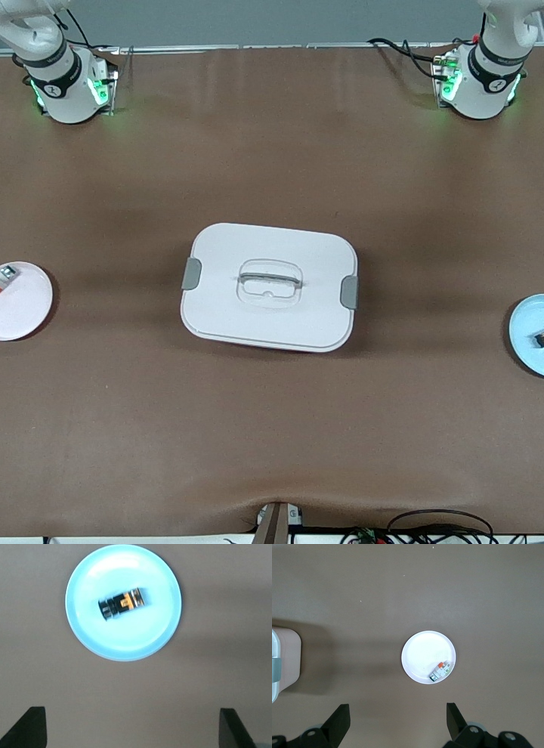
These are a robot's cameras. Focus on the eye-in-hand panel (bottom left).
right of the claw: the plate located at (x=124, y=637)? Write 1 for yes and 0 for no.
0
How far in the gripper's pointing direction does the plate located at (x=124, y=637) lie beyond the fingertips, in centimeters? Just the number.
32.3
